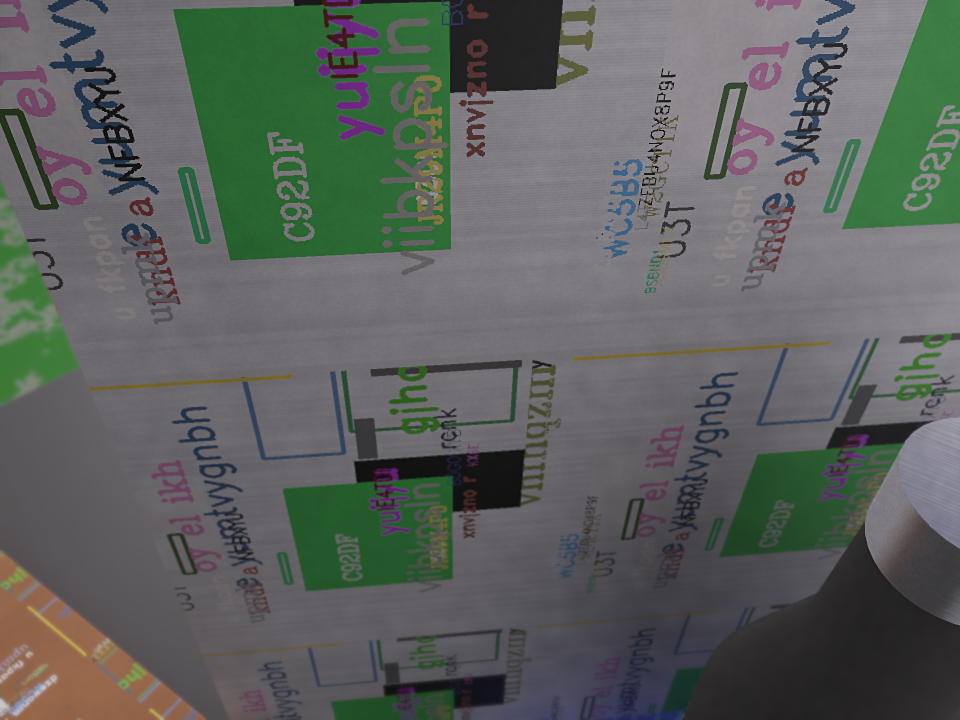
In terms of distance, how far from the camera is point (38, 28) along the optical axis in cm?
14.0

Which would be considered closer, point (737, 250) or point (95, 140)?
point (95, 140)

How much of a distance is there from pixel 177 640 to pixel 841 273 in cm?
30.0

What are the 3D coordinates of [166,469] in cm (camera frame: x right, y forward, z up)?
(-7.5, 21.7, -2.6)

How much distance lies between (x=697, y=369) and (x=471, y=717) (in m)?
0.188

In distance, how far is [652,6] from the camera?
148mm

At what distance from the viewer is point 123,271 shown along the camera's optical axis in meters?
0.174

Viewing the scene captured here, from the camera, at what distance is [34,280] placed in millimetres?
1685

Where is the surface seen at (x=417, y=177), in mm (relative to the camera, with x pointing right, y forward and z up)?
(-11, 166, 33)

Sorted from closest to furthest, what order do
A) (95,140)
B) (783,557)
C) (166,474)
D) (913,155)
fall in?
(95,140) → (913,155) → (166,474) → (783,557)

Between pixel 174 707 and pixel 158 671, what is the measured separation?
2.15 inches

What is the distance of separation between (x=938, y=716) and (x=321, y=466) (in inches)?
5.54

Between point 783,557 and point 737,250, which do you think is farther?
point 783,557

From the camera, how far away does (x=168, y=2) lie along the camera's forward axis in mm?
139

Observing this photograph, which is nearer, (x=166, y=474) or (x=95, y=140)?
(x=95, y=140)

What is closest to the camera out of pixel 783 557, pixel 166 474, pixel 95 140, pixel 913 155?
pixel 95 140

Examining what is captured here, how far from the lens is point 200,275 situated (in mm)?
177

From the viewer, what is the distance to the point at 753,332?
20.5cm

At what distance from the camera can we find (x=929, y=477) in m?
0.145

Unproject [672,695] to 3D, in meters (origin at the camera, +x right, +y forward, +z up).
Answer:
(0.072, 0.341, -0.126)

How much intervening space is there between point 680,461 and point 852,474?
0.052 m

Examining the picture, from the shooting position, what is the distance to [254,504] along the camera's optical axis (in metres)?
0.231

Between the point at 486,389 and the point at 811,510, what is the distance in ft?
0.368
